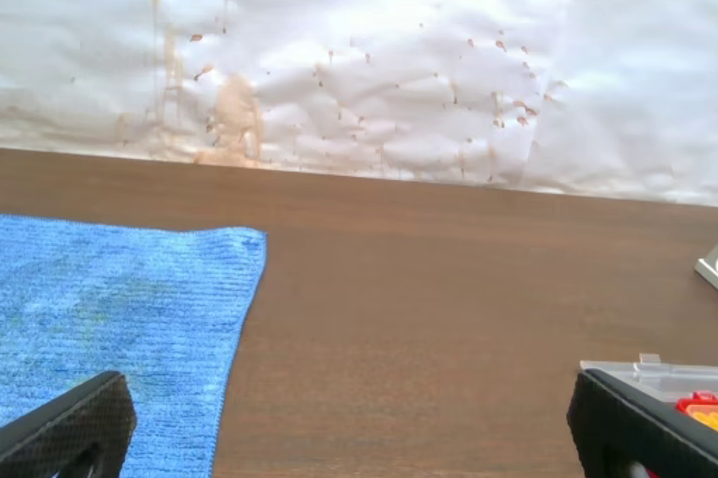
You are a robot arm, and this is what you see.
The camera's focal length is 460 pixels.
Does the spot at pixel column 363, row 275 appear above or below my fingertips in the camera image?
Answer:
Above
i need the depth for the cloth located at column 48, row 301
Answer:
35.4 cm
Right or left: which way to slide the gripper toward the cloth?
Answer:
Left
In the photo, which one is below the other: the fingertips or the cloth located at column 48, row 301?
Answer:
The fingertips
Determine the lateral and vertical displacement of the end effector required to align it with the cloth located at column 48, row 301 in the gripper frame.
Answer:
Left 24.3 cm and down 13.2 cm
